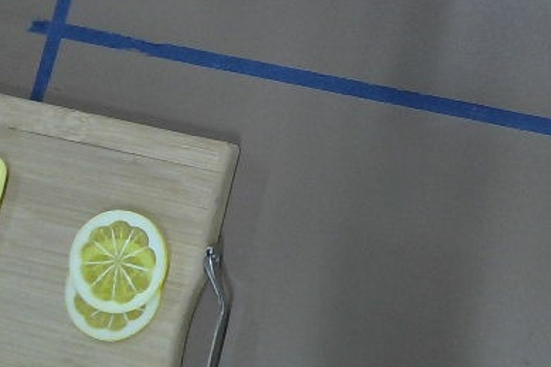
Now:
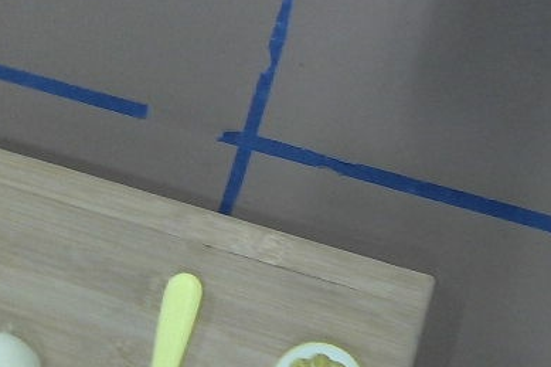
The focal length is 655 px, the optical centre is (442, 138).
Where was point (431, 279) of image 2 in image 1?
[230, 146]
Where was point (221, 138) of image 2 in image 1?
[30, 28]
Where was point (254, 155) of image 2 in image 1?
[63, 42]
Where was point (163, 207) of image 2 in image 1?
out of view
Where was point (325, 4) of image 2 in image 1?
out of view
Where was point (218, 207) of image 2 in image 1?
[29, 95]
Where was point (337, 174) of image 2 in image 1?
[144, 55]
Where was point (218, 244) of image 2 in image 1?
[23, 125]
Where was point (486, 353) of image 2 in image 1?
[291, 215]
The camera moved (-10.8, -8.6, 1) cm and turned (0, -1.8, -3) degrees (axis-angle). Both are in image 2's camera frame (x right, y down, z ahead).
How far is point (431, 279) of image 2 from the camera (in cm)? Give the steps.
In image 1: (230, 146)
Lens distortion: small
With the camera's turn undone = (230, 146) rotated by (0, 1.8, 3) degrees = (252, 135)
Disparity in x = 252 - 431 = -179 px
Pixels from centre = 252 - 442 = -190 px
Depth = (focal length * move right - pixels from centre * move ahead) / disparity = (655 * (-10.8) - (-190) * 1) / (-179) = (-7074 - (-190)) / (-179) = -6884 / (-179) = 38.5 cm
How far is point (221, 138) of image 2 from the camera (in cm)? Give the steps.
In image 1: (30, 28)
Lens distortion: small
With the camera's turn undone = (30, 28) rotated by (0, 1.8, 3) degrees = (64, 10)
Disparity in x = 64 - 221 = -157 px
Pixels from centre = 64 - 442 = -378 px
Depth = (focal length * move right - pixels from centre * move ahead) / disparity = (655 * (-10.8) - (-378) * 1) / (-157) = (-7074 - (-378)) / (-157) = -6696 / (-157) = 42.6 cm
